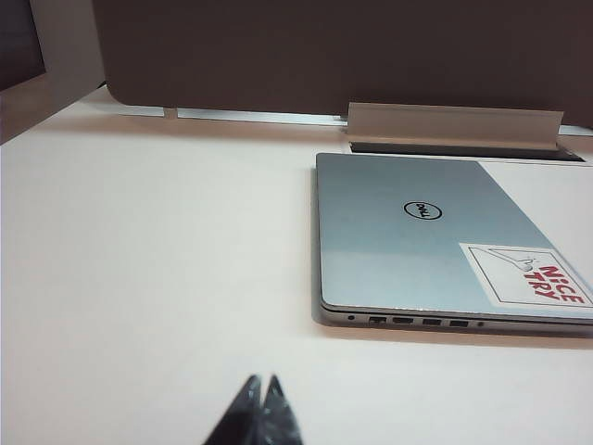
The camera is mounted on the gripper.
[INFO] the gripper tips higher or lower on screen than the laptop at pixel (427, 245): lower
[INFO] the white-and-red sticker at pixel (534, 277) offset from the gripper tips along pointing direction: 22.9 cm
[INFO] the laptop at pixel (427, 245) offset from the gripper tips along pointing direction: 27.3 cm
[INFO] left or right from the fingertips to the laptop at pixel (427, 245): right
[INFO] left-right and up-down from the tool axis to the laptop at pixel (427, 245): right 12.2 cm; down 13.0 cm
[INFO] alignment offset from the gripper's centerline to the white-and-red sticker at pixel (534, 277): right 20.2 cm; down 13.5 cm
